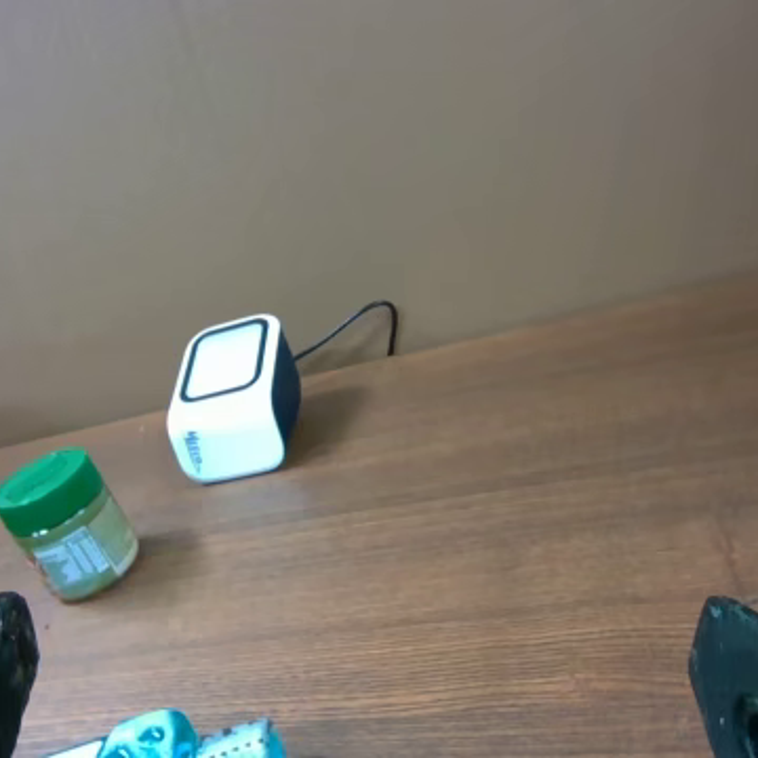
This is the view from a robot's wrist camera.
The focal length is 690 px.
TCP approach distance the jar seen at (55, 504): 28.1 cm.
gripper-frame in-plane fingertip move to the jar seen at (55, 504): Left: 19.5 cm / down: 17.8 cm.
